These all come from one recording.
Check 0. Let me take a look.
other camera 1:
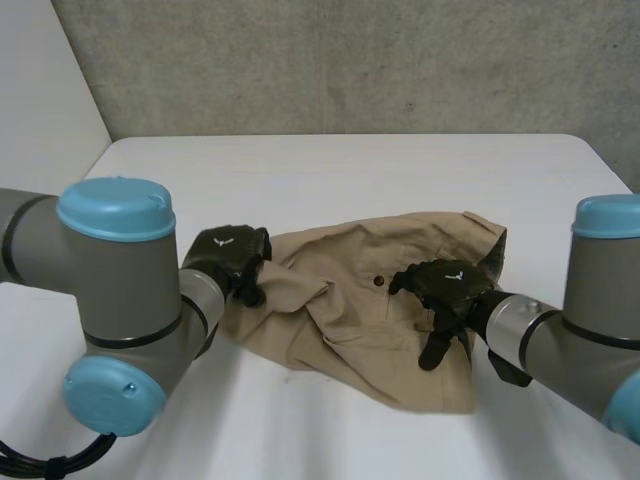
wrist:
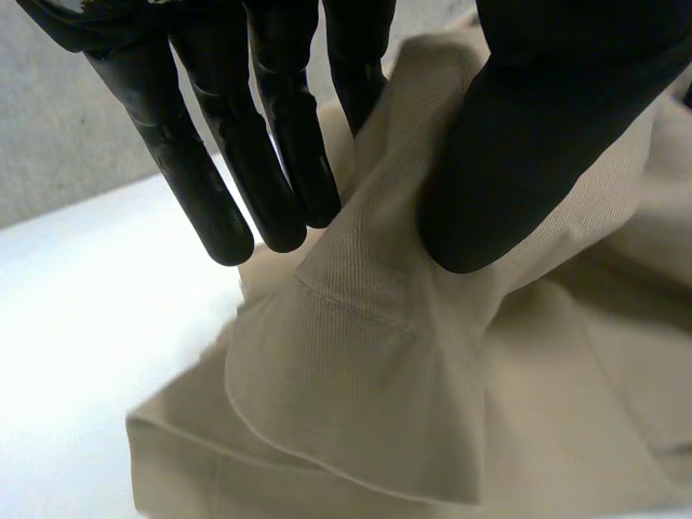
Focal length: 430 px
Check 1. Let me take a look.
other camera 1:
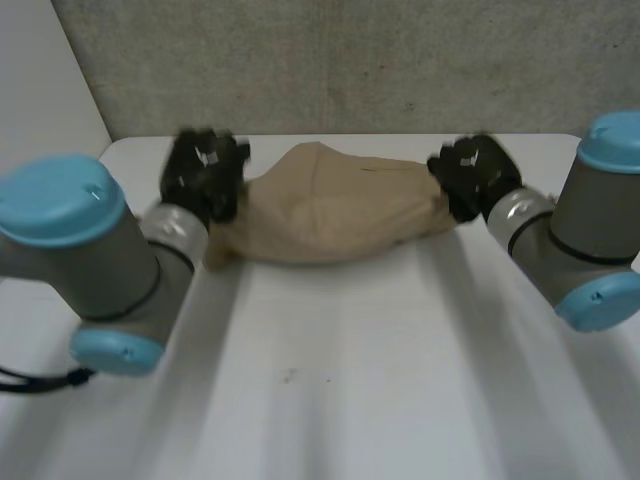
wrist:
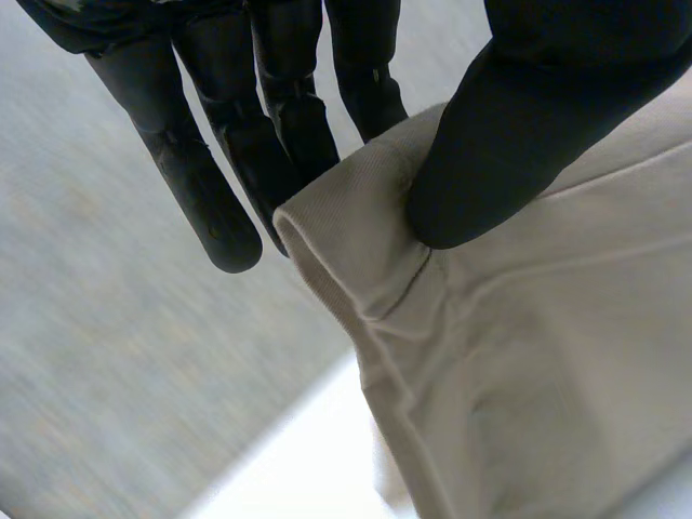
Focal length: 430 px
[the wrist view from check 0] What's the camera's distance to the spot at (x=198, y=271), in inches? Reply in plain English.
Close to 18.7 inches.
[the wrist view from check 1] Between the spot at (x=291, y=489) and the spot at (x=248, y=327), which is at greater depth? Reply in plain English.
The more distant is the spot at (x=248, y=327).
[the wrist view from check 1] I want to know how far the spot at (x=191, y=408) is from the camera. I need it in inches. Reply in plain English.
The spot at (x=191, y=408) sits about 23.3 inches away.
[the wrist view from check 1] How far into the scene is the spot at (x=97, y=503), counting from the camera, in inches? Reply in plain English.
22.1 inches from the camera.
